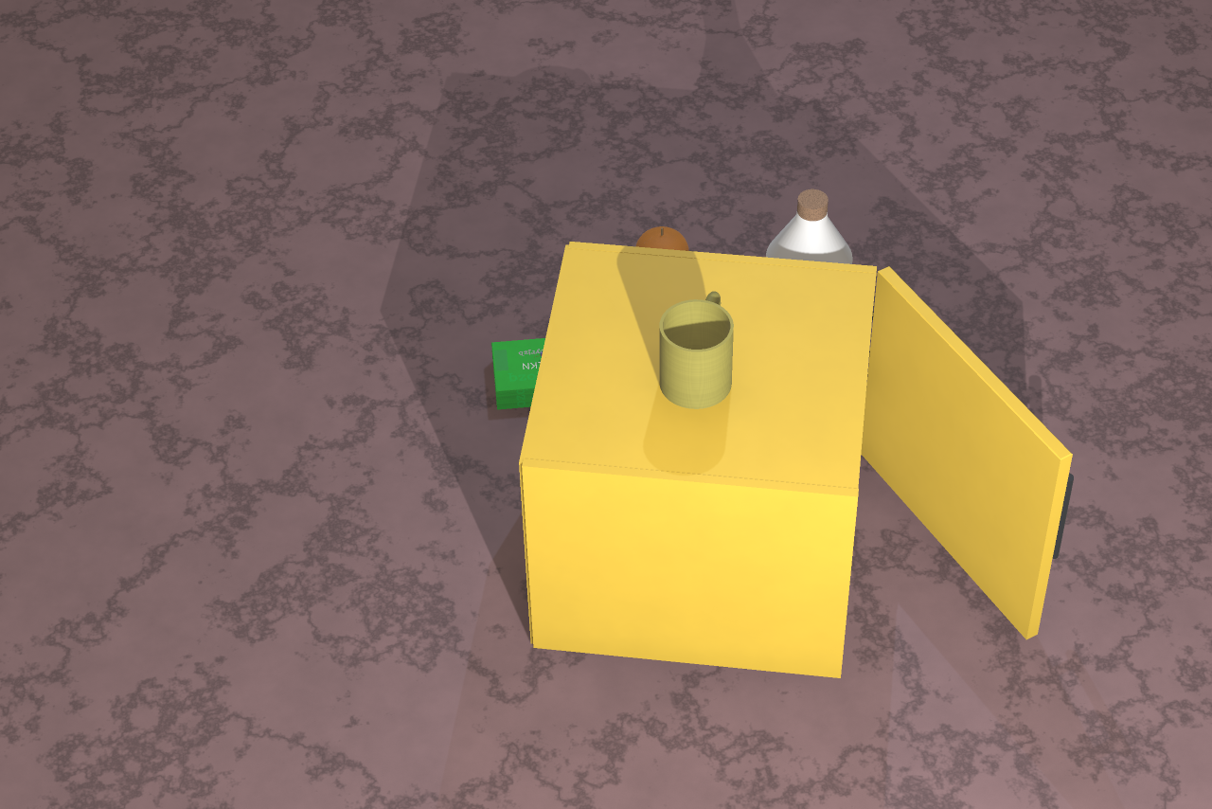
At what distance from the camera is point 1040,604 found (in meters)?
2.289

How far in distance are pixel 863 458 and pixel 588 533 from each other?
429 millimetres

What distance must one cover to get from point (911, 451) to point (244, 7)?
117.6 cm

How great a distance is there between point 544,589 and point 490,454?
0.287 meters

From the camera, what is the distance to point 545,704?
2.283 metres

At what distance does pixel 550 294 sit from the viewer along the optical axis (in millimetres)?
2675

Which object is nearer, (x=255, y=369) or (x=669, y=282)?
(x=669, y=282)

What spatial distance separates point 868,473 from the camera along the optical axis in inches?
97.67

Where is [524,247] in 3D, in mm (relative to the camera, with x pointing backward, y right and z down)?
(-2729, -96, -184)

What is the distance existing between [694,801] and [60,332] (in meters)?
0.948

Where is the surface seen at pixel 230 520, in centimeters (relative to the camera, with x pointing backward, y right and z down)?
(-245.0, -39.5, 12.2)

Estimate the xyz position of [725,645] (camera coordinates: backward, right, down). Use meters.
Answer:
(-2.285, 0.117, 0.236)

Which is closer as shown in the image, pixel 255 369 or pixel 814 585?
pixel 814 585

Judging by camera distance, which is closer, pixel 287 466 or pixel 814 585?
pixel 814 585

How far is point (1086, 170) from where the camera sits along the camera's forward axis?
280.6 centimetres

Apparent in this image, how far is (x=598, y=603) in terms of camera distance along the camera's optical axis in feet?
7.426

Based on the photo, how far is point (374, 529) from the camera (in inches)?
96.03

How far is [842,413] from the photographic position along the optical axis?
7.115 ft

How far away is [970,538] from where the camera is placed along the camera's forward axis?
7.697 feet

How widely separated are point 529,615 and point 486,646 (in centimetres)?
6.5

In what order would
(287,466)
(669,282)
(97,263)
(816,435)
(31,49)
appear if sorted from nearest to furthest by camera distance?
1. (816,435)
2. (669,282)
3. (287,466)
4. (97,263)
5. (31,49)

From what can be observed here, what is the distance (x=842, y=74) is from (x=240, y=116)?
75.5 centimetres

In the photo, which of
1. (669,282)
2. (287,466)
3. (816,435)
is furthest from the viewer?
(287,466)
